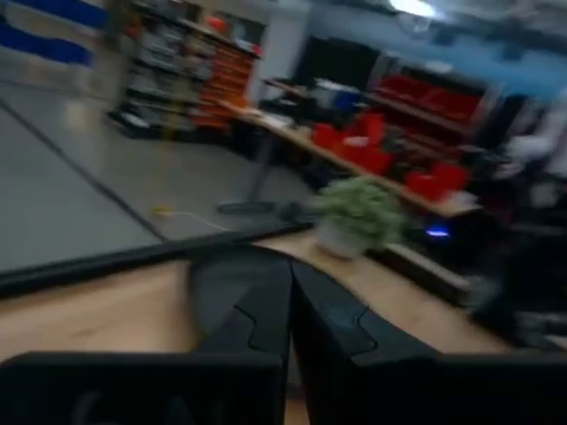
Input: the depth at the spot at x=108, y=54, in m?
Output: 2.628
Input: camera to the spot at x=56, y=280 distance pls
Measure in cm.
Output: 35.6
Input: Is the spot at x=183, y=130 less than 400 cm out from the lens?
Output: Yes
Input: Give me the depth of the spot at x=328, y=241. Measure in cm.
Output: 68.0
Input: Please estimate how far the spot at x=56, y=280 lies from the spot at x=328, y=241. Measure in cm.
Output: 44.2
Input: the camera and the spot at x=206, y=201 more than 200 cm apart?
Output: Yes
